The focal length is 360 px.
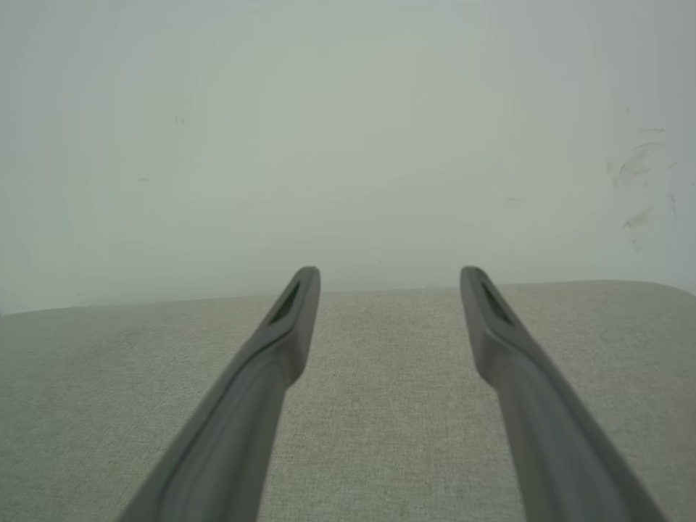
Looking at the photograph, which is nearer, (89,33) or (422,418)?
(422,418)

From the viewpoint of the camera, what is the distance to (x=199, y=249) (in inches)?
28.69

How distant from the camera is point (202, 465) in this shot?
0.058m

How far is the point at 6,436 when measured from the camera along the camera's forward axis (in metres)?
0.324

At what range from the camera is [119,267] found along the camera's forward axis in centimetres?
79.4

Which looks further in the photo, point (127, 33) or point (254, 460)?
point (127, 33)

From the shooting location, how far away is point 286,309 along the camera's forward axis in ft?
0.302

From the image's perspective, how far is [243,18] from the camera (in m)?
0.558

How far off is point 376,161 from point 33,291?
87.4cm

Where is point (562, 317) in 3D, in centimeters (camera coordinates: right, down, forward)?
(23.7, 6.3, 36.9)

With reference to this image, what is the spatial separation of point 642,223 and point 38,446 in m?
0.837

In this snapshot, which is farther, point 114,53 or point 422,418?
point 114,53

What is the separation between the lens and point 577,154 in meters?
0.537

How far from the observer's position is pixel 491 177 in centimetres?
57.7

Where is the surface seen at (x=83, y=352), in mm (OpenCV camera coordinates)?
(-316, 109, 447)

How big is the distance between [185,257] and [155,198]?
0.409 feet

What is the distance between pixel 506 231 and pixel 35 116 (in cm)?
90.5

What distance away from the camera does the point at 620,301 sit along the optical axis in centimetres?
38.9

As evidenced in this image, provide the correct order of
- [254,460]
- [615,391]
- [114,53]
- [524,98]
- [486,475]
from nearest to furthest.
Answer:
[254,460] → [486,475] → [615,391] → [524,98] → [114,53]

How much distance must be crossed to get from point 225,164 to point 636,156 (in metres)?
0.704

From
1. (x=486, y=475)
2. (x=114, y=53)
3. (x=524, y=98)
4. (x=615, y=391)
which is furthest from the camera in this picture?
(x=114, y=53)

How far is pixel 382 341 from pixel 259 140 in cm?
43.4

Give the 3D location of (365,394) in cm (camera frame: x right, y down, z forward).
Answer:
(1.5, 11.3, 30.1)
